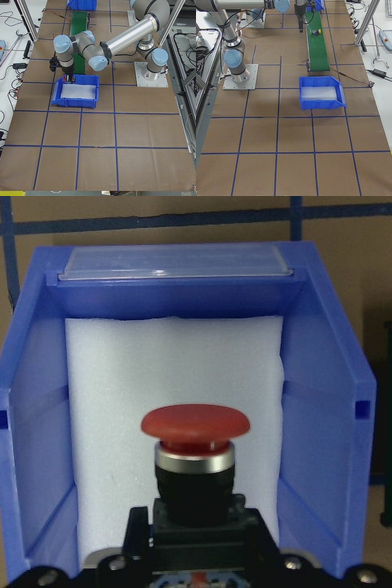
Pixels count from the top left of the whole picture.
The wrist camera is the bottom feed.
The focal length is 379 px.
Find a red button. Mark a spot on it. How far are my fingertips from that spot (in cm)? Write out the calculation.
Where the fingertips would meet: pixel (199, 529), depth ≈ 16.0 cm
Red button: pixel (195, 425), depth ≈ 13.9 cm
Ahead = object depth - fingertip depth = 13.9 - 16.0 = -2.1 cm
Right of the fingertips ≈ -0.3 cm
Down from the fingertips ≈ -4.6 cm
Total distance = √(ahead² + right² + down²) = √((-2.1)² + (-0.3)² + (-4.6)²) = 5.1 cm
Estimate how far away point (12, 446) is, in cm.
20.0
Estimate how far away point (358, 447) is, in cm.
20.1
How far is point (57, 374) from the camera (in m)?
0.277
